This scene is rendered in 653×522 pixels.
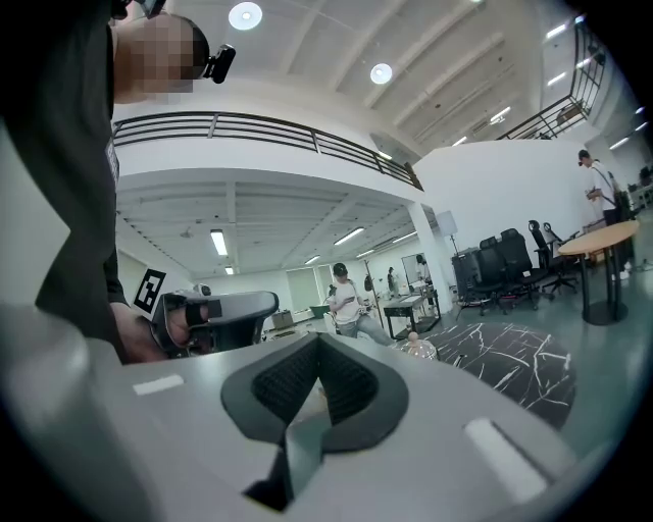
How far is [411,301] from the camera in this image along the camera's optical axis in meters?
2.18

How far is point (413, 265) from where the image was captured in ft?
14.33

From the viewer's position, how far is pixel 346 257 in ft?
22.50

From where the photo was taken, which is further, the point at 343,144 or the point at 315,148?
the point at 343,144

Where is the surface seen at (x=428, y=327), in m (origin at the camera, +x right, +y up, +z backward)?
(1.608, -1.117, -2.005)

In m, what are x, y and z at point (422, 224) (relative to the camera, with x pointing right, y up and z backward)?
(2.043, 0.652, -2.854)

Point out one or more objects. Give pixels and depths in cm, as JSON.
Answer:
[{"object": "kettle", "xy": [416, 347], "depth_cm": 32.3}]

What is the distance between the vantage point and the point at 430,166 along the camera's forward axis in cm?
324.6

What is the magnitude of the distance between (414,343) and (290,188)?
2.38 metres

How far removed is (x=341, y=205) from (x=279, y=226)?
1.41 m

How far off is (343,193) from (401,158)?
525.5 centimetres

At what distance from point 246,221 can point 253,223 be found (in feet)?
0.47

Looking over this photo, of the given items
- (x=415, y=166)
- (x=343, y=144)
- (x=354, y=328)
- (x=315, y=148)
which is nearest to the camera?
(x=354, y=328)

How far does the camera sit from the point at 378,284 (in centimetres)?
669.9

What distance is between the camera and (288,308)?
628.4cm

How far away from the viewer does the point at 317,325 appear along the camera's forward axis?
5923 mm

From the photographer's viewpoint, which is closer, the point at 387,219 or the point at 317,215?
the point at 317,215

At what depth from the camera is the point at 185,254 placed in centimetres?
311.4
